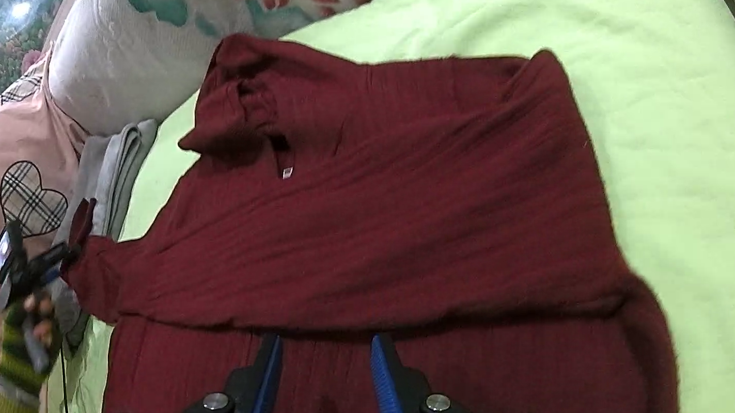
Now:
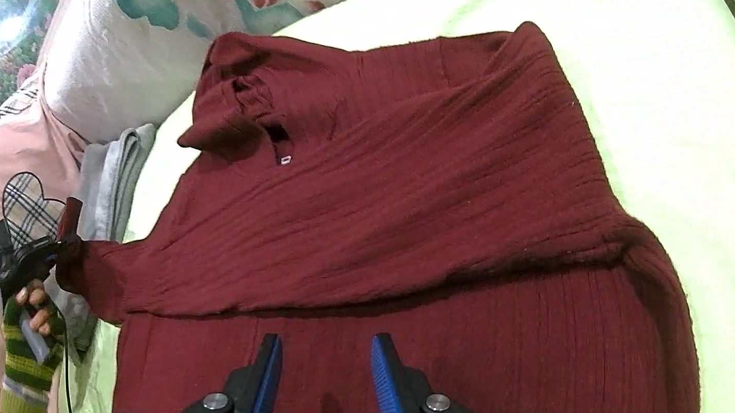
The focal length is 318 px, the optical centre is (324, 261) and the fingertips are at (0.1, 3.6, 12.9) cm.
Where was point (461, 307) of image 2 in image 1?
[457, 344]
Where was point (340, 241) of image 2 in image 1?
[339, 265]
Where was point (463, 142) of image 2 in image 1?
[471, 173]
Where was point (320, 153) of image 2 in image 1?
[323, 169]
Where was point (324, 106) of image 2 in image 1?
[330, 120]
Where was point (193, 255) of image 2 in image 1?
[190, 263]
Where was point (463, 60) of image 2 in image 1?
[475, 84]
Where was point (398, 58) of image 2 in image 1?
[408, 75]
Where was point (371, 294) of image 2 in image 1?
[368, 322]
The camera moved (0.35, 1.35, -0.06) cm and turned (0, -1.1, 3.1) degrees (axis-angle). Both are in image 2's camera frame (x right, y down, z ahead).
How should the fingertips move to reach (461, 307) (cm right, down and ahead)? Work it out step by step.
Same point in image 1: (457, 344)
Lens distortion: too large to triangulate
Estimated depth ~ 12.7 cm
Right of the camera ~ 5.9 cm
Down from the camera ~ 2.0 cm
Offset = (right, down, depth) - fingertips = (5.9, 2.0, 12.7) - (0.1, 3.6, 12.9) = (5.8, -1.6, -0.2) cm
Between the fingers? no
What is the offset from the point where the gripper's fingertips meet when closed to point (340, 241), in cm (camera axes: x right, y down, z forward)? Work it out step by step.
Same point in image 1: (339, 265)
Lens distortion: small
Without the rotation = (339, 265) rotated by (0, 1.1, -3.1) degrees = (345, 264)
Parallax in y = 264 - 241 = 23 px
Pixels from centre = 264 - 261 = 3 px
Depth = (focal length * move down - pixels from centre * move ahead) / parallax = (318 * 1.35 - 3 * (-0.06)) / 23 = (429.3 - (-0.18)) / 23 = 429.48 / 23 = 18.7 cm
Right of the camera = (x - centre x) * depth / focal length = (340 - 324) * 18.7 / 318 = 0.9 cm
Down from the camera = (y - centre y) * depth / focal length = (241 - 261) * 18.7 / 318 = -1.2 cm
Offset = (right, down, depth) - fingertips = (0.9, -1.2, 18.7) - (0.1, 3.6, 12.9) = (0.8, -4.8, 5.8) cm
Between the fingers? no
